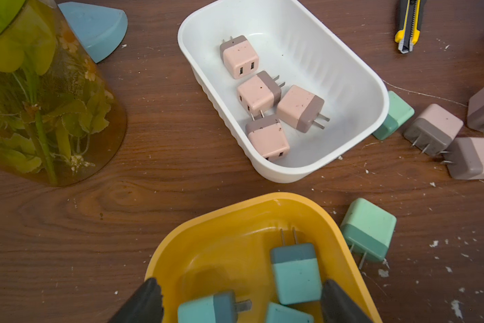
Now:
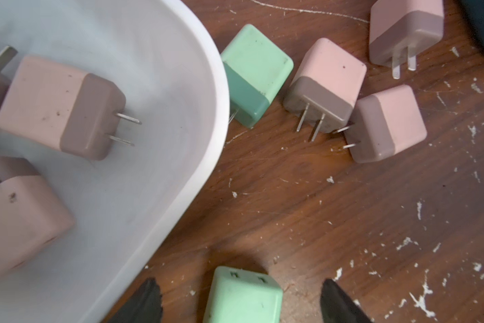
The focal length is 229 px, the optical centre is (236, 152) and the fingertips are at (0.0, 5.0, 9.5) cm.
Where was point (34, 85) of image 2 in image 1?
[295, 94]
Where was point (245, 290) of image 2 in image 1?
[375, 207]
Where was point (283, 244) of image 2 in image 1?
[395, 209]
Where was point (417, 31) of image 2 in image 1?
out of view
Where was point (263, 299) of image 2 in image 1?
[385, 215]
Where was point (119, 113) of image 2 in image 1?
[319, 114]
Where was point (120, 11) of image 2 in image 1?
[334, 74]
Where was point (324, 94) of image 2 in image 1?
[433, 128]
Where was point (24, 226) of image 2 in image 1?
[281, 140]
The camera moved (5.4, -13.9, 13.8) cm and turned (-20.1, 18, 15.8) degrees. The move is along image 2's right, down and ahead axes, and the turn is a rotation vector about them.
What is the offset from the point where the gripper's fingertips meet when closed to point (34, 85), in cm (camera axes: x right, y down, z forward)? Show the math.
Match in image 1: (295, 94)
Lens distortion: small
Without the rotation = (295, 94) rotated by (20.1, -18, -15.8) degrees = (193, -8)
Parallax in x = 193 - 34 = 159 px
Pixels from centre = 193 - 236 = -43 px
Depth = (focal length * move right - pixels from centre * move ahead) / parallax = (229 * 5.4 - (-43) * 13.8) / 159 = (1236.6 - (-593.4)) / 159 = 1830 / 159 = 11.5 cm
Right of the camera: about -10.2 cm
Down from the camera: about -3.2 cm
Offset = (right, down, depth) - fingertips = (-10.2, -3.2, 11.5) - (0.0, 5.0, 9.5) = (-10.2, -8.2, 2.0) cm
Between the fingers? no
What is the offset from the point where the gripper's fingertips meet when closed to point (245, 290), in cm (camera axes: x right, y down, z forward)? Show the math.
Match in image 1: (375, 207)
Lens distortion: small
Without the rotation = (375, 207) rotated by (20.1, -18, -15.8) degrees = (288, 98)
Parallax in y = 98 - 290 = -192 px
Pixels from centre = 98 - 152 = -54 px
Depth = (focal length * move down - pixels from centre * move ahead) / parallax = (229 * (-13.9) - (-54) * 13.8) / (-192) = (-3183.1 - (-745.2)) / (-192) = -2437.9 / (-192) = 12.7 cm
Right of the camera: about 0.5 cm
Down from the camera: about 7.1 cm
Offset = (right, down, depth) - fingertips = (0.5, 7.1, 12.7) - (0.0, 5.0, 9.5) = (0.5, 2.1, 3.2) cm
Between the fingers? no
